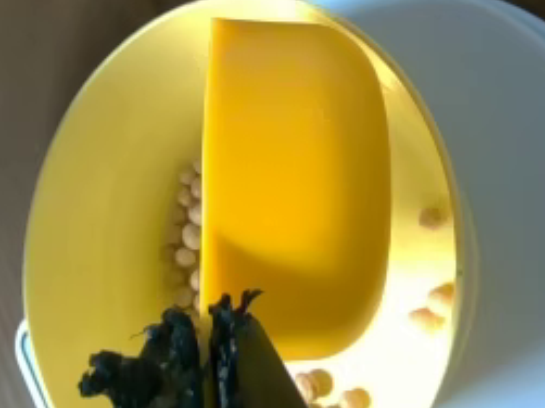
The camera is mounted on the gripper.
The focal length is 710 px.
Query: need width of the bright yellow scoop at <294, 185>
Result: 1.2 inches.
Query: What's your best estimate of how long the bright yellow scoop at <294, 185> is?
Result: 2.3 inches.
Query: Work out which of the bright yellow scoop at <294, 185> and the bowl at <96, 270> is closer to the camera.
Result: The bright yellow scoop.
